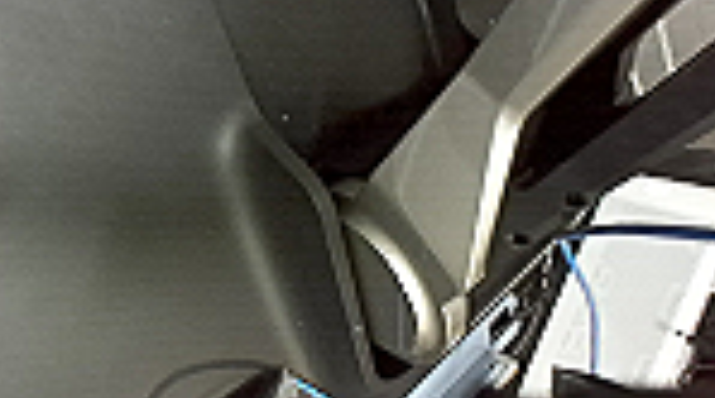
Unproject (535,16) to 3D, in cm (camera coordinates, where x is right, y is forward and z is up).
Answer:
(6.5, 16.3, 6.7)

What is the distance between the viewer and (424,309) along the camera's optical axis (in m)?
0.231

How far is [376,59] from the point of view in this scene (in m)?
0.332

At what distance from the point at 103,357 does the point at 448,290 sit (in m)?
0.183

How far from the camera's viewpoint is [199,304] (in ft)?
0.788

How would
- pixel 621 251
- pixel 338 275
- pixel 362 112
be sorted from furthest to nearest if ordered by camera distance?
pixel 621 251
pixel 362 112
pixel 338 275

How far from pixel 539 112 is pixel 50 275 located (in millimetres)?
230

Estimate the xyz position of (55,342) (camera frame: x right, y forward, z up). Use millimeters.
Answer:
(-145, 197, -69)

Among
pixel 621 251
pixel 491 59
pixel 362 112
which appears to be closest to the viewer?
pixel 491 59

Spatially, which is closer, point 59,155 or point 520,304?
point 59,155

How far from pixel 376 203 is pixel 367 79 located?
12.8cm

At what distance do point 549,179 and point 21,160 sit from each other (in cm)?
22.8

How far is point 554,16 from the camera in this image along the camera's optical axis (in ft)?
0.519

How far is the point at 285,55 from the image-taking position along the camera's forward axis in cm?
29.4

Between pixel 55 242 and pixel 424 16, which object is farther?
pixel 424 16

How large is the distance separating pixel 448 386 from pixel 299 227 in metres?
0.259

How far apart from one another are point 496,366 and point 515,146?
31.1cm

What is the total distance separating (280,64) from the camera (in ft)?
0.956

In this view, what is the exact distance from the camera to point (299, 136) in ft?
0.976

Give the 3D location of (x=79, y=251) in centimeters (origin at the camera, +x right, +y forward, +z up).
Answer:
(-13.4, 19.9, -2.5)

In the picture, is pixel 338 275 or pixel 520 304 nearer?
pixel 338 275

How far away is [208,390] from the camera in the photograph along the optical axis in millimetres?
251

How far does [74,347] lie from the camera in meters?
0.202
